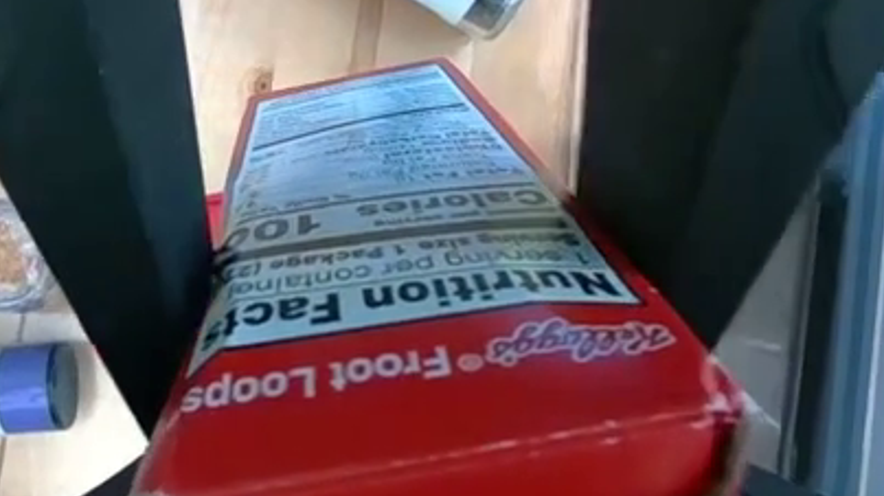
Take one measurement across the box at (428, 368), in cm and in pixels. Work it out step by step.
True size ≈ 3.9 cm
Edges: (185, 368), (718, 368)
Size in pixels = 718 - 185 = 533 px
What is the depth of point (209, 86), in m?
0.313
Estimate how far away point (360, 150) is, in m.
0.094
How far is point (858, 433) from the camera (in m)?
0.304
